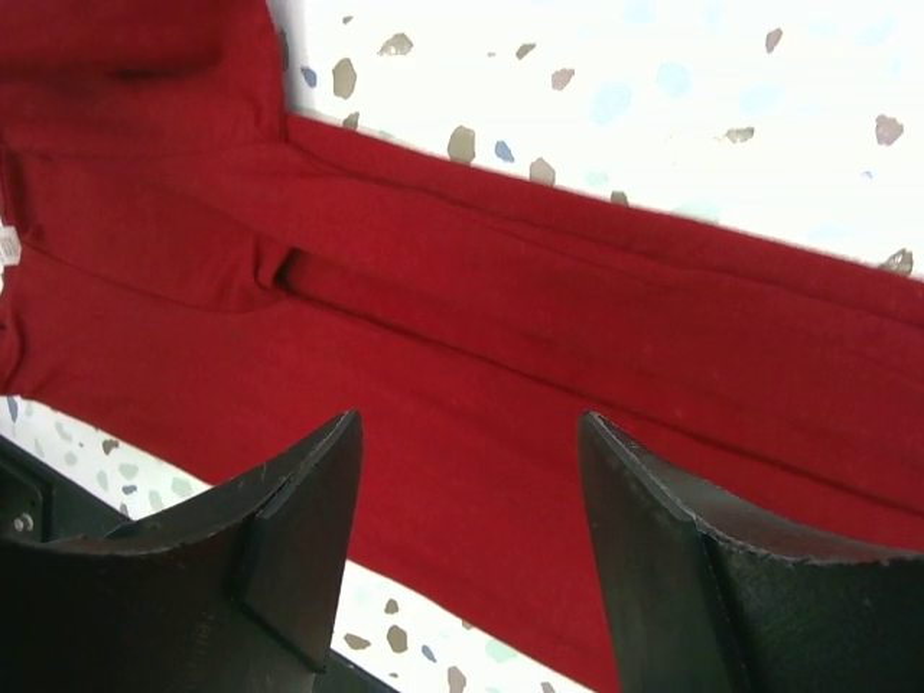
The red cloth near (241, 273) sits 30.5 centimetres from the camera.
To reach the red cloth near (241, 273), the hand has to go left.
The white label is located 40.0 centimetres from the end effector's fingertips.
